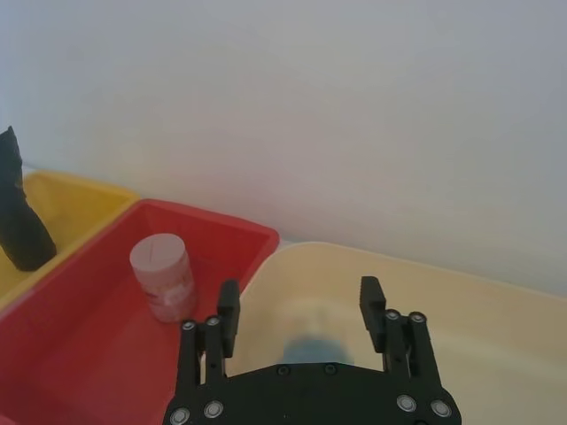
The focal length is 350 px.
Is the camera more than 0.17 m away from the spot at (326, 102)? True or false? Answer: True
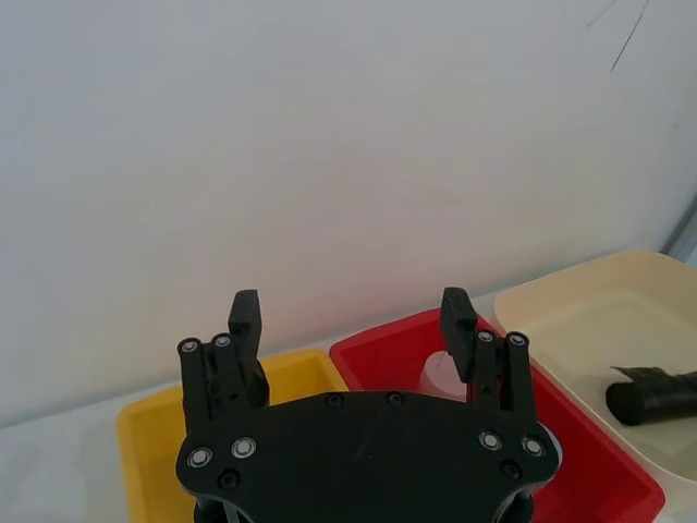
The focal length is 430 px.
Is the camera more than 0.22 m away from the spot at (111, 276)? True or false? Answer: True
